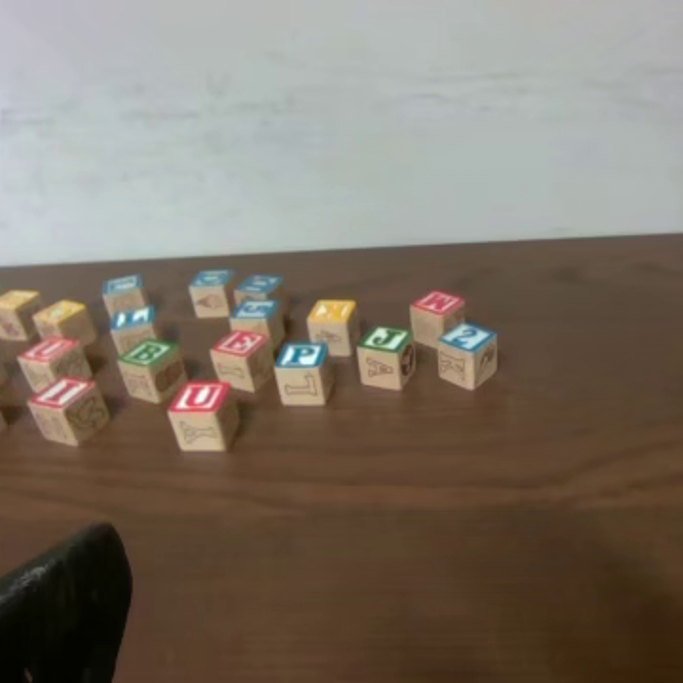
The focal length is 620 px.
Does reaching the block at (205,420) mean moving the hand left or right?
(A) left (B) right
(A) left
